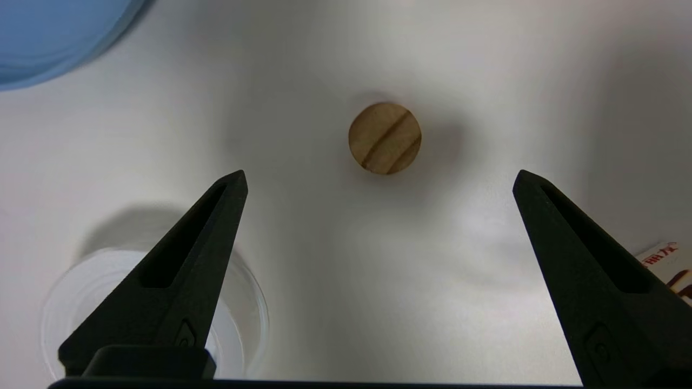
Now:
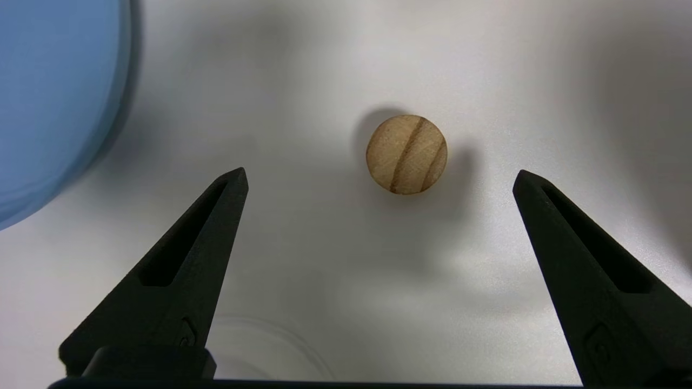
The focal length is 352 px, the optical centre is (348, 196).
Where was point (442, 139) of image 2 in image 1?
[419, 135]
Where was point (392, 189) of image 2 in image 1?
[364, 164]
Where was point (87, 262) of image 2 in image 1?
[75, 144]
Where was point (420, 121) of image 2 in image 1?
[405, 114]
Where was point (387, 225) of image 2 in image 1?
[352, 193]
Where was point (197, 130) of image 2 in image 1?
[208, 56]
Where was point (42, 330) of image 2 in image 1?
[18, 193]
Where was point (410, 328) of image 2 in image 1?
[344, 286]
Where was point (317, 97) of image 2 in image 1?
[325, 61]
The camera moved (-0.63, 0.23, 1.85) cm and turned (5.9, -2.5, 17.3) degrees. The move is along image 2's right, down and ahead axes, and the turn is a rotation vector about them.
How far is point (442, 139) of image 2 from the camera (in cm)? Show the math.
Match in image 1: (419, 135)
Lens distortion: small
With the camera's turn undone = (419, 135) rotated by (-5.9, 2.5, -17.3) degrees = (418, 150)
Disparity in x = 418 - 442 = -24 px
Pixels from centre = 418 - 348 = 70 px
Depth = (focal length * move right - pixels from centre * move ahead) / disparity = (352 * (-0.63) - 70 * 1.85) / (-24) = (-221.76 - 129.5) / (-24) = -351.26 / (-24) = 14.6 cm
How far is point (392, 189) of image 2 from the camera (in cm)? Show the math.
Match in image 1: (364, 164)
Lens distortion: small
With the camera's turn undone = (364, 164) rotated by (-5.9, 2.5, -17.3) degrees = (374, 194)
Disparity in x = 374 - 392 = -18 px
Pixels from centre = 374 - 348 = 26 px
Depth = (focal length * move right - pixels from centre * move ahead) / disparity = (352 * (-0.63) - 26 * 1.85) / (-18) = (-221.76 - 48.1) / (-18) = -269.86 / (-18) = 15.0 cm
